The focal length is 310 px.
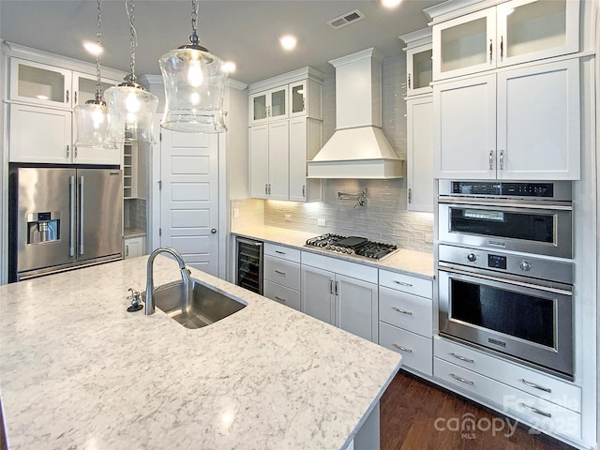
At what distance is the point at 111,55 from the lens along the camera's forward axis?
3.01 metres

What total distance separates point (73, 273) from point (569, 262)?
3236mm

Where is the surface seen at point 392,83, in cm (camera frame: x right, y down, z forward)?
(90, -137, 305)

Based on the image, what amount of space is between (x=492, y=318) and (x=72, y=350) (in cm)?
236

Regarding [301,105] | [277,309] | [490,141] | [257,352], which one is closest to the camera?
[257,352]

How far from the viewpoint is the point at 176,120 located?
61.9 inches

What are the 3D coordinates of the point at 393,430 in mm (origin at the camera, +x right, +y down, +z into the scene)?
(599, 1321, 2012)

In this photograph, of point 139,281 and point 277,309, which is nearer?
point 277,309

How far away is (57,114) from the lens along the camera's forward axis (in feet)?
10.1

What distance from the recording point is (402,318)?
249 centimetres

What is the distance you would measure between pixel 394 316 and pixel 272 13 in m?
2.47

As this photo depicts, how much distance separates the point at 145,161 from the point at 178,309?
242 centimetres

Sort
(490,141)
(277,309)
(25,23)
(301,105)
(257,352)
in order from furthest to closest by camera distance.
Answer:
(301,105)
(25,23)
(490,141)
(277,309)
(257,352)

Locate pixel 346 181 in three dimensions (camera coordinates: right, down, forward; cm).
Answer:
(52, -48, 348)

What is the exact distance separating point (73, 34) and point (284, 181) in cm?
227

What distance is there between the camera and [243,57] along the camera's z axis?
10.0ft

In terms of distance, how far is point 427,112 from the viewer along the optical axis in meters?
2.54

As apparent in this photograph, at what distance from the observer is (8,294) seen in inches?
74.0

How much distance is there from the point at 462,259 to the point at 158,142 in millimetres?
3354

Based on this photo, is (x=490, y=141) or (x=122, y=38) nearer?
(x=490, y=141)

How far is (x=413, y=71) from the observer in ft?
8.59

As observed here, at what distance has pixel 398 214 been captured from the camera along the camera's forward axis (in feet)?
10.2

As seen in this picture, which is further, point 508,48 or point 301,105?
point 301,105
